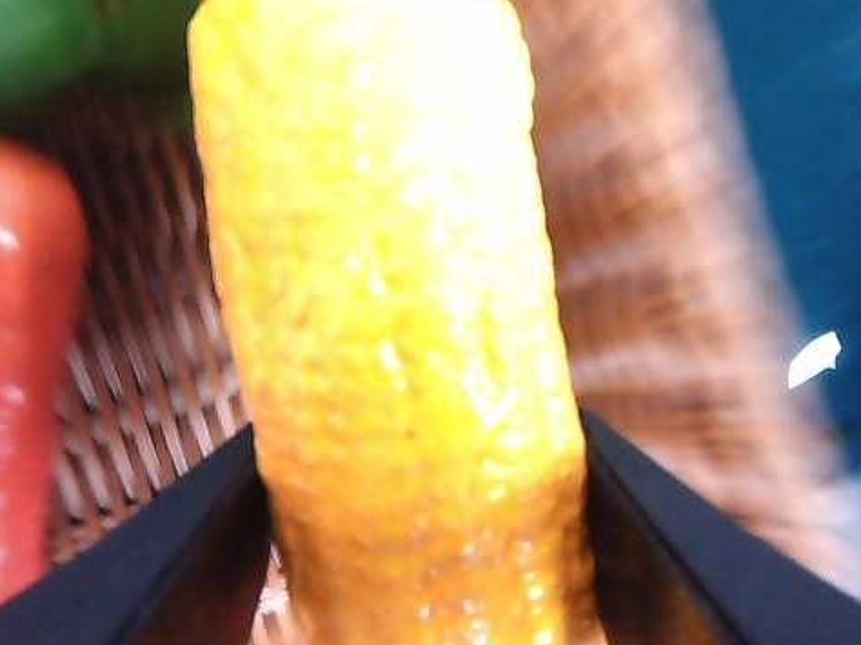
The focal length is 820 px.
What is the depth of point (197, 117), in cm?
9.7
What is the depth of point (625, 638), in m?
0.098
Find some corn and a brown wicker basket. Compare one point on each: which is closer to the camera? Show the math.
Corn: at (360, 62), depth ~ 8.8 cm
Brown wicker basket: at (674, 309), depth ~ 15.0 cm
Compare the depths: 8.8 < 15.0
Closer to the camera: corn
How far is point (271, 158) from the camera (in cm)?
9.1
